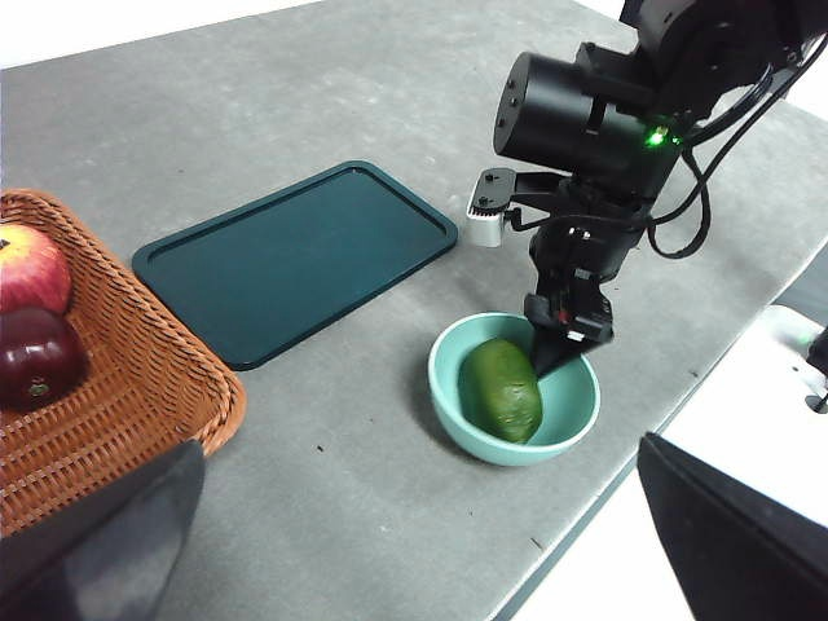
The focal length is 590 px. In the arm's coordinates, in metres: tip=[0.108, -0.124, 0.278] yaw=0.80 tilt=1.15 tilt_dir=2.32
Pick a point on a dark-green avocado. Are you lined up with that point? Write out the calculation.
Dark-green avocado: at (501, 390)
Where the gripper would land if lowered vertically: below the picture
Gap right in the picture: about 0.075 m
Gap up in the picture: about 0.184 m
Picture right, in the arm's axes = (cos(yaw), sin(yaw)) = (cos(0.80), sin(0.80)) = (0.697, 0.717)
Picture up, in the arm's axes = (-sin(yaw), cos(yaw)) = (-0.717, 0.697)
Move = gap right * picture right + gap up * picture up = 0.075 * (0.697, 0.717) + 0.184 * (-0.717, 0.697) = (-0.080, 0.182) m
New position = tip + move = (0.108, -0.124) + (-0.080, 0.182) = (0.028, 0.058) m
Distance to move = sqrt((-0.080)^2 + 0.182^2) = 0.199 m
Lined up (within 0.02 m)? 0.199 >= 0.02, so no
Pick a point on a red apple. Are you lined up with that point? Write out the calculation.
Red apple: at (26, 265)
Where the gripper would land if lowered vertically: below the picture
Gap right in the picture: about -0.253 m
Gap up in the picture: about 0.238 m
Picture right, in the arm's axes = (cos(yaw), sin(yaw)) = (cos(0.80), sin(0.80)) = (0.697, 0.717)
Picture up, in the arm's axes = (-sin(yaw), cos(yaw)) = (-0.717, 0.697)
Move = gap right * picture right + gap up * picture up = -0.253 * (0.697, 0.717) + 0.238 * (-0.717, 0.697) = (-0.347, -0.016) m
New position = tip + move = (0.108, -0.124) + (-0.347, -0.016) = (-0.239, -0.140) m
Distance to move = sqrt((-0.347)^2 + (-0.016)^2) = 0.347 m
Lined up (within 0.02 m)? 0.347 >= 0.02, so no
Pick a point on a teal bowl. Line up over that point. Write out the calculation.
Teal bowl: at (440, 378)
Where the gripper would land if lowered vertically: below the picture
Gap right in the picture: about 0.036 m
Gap up in the picture: about 0.210 m
Picture right, in the arm's axes = (cos(yaw), sin(yaw)) = (cos(0.80), sin(0.80)) = (0.697, 0.717)
Picture up, in the arm's axes = (-sin(yaw), cos(yaw)) = (-0.717, 0.697)
Move = gap right * picture right + gap up * picture up = 0.036 * (0.697, 0.717) + 0.210 * (-0.717, 0.697) = (-0.125, 0.172) m
New position = tip + move = (0.108, -0.124) + (-0.125, 0.172) = (-0.017, 0.048) m
Distance to move = sqrt((-0.125)^2 + 0.172^2) = 0.213 m
Lined up already (within 0.02 m)? 0.213 >= 0.02, so no
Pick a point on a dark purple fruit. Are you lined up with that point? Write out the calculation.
Dark purple fruit: at (39, 364)
Where the gripper would land if lowered vertically: below the picture
Gap right in the picture: about -0.223 m
Gap up in the picture: about 0.174 m
Picture right, in the arm's axes = (cos(yaw), sin(yaw)) = (cos(0.80), sin(0.80)) = (0.697, 0.717)
Picture up, in the arm's axes = (-sin(yaw), cos(yaw)) = (-0.717, 0.697)
Move = gap right * picture right + gap up * picture up = -0.223 * (0.697, 0.717) + 0.174 * (-0.717, 0.697) = (-0.280, -0.039) m
New position = tip + move = (0.108, -0.124) + (-0.280, -0.039) = (-0.172, -0.163) m
Distance to move = sqrt((-0.280)^2 + (-0.039)^2) = 0.283 m
Lined up (within 0.02 m)? 0.283 >= 0.02, so no
